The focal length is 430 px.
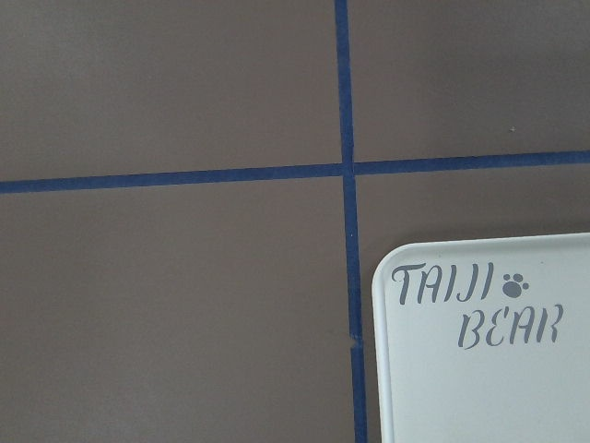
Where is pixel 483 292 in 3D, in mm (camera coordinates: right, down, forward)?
(145, 53, 331)

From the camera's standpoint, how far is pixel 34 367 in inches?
13.81

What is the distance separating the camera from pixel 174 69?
342 mm

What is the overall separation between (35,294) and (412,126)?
33.2cm

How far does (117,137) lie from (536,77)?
1.091 ft

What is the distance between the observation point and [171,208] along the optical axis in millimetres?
344

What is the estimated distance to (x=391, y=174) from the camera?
33.6 centimetres

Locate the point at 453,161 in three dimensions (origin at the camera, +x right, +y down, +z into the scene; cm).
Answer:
(12.3, -4.8, 33.3)

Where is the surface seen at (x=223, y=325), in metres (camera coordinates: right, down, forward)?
(-0.058, 0.081, 0.343)

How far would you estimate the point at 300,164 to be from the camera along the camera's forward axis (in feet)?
1.112

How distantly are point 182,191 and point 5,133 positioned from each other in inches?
6.09

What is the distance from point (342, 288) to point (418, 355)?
0.256 feet

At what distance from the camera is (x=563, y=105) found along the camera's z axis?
32.9 centimetres

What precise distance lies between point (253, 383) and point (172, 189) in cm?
16.8

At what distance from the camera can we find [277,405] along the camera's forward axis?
0.342 meters

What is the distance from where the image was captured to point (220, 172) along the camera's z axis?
0.342 metres

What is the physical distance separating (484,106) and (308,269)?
18.6 centimetres

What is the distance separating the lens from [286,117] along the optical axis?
33.9 cm
